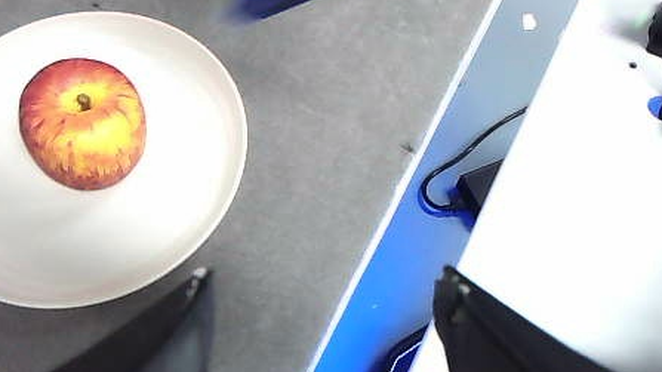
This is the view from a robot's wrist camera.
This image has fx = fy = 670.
Q1. How much space is there between your fingertips and the apple? Tell me briefly.
A1. Distance from the fingertips to the apple: 28.9 cm.

Q2. Would lining up on the plate @ <24, 239> mean heading right? Return a boolean.
A2. False

Q3. How deep is the plate @ <24, 239> relative to the fingertips, in the gripper's pointing direction? Answer in a sentence.
A3. The forward distance from the fingertips along the gripper's axis to the plate @ <24, 239> is 24.5 cm.

